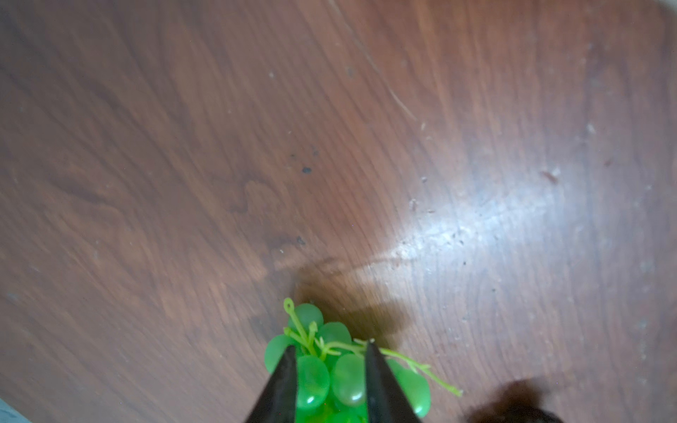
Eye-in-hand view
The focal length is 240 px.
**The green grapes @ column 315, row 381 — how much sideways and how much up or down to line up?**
Jog 0.7 centimetres left and 1.3 centimetres down.

